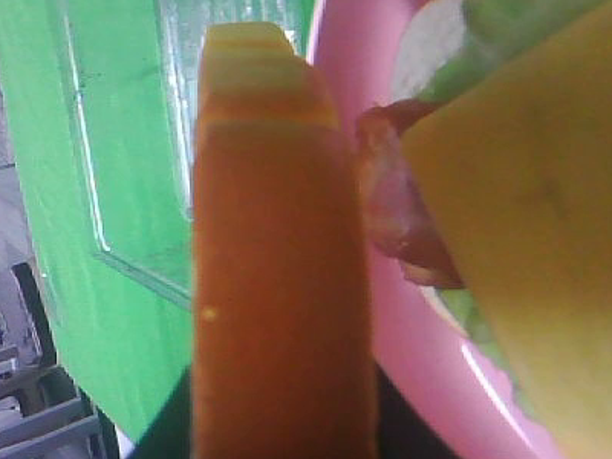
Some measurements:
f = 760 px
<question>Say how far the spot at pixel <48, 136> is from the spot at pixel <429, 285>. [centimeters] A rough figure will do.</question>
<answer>44</answer>
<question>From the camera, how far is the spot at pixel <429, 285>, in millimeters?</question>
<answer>212</answer>
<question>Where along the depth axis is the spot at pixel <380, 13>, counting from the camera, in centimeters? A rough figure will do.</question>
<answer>22</answer>
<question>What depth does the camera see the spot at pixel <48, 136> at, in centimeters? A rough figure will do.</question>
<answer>58</answer>
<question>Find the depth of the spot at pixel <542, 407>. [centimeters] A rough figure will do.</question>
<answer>18</answer>
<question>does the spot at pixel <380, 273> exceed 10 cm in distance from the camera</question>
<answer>Yes.</answer>
